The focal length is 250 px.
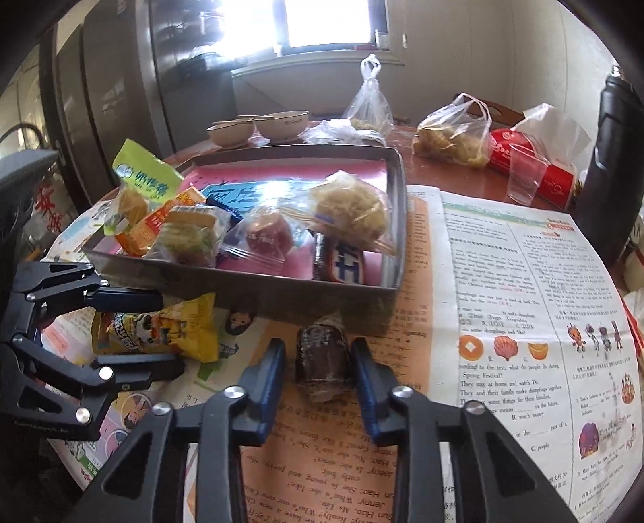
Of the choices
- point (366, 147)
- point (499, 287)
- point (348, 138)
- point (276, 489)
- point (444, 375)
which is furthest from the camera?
point (348, 138)

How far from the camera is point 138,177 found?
0.162 meters

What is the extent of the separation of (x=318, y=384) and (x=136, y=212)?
20.3 cm

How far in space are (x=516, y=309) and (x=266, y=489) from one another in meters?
0.197

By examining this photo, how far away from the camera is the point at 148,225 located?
0.554 ft

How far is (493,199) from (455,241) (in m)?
0.144

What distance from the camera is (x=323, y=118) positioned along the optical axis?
113.8cm

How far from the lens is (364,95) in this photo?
39.9 centimetres

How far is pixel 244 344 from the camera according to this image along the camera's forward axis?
5.65 inches

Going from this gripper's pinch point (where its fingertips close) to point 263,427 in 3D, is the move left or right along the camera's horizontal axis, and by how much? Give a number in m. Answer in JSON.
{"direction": "left", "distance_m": 0.019}

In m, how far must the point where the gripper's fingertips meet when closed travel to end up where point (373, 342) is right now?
0.032

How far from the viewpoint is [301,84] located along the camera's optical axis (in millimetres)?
1016

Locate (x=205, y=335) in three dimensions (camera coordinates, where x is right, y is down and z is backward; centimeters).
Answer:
(-5.9, 2.8, -11.7)

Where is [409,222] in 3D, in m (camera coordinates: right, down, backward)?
(0.085, -0.055, -0.217)

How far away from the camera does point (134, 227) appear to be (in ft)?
0.544

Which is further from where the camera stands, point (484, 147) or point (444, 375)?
point (484, 147)

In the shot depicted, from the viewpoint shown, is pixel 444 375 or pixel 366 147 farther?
pixel 366 147

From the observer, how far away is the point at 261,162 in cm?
31.5

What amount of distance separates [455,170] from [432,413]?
389 millimetres

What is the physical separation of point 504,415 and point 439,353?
58 mm

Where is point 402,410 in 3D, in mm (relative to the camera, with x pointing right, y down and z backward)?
(27, 43, -71)

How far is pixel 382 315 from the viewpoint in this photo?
123mm

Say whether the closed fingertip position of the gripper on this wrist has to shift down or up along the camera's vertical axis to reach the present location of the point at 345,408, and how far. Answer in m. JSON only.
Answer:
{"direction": "down", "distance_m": 0.027}

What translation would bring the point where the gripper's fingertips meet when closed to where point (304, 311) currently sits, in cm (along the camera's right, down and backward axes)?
(-1.0, -1.9, -0.7)

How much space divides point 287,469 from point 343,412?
0.134 feet

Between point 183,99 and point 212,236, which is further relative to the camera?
point 183,99

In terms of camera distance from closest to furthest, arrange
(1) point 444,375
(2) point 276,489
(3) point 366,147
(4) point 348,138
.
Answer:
(2) point 276,489
(1) point 444,375
(3) point 366,147
(4) point 348,138
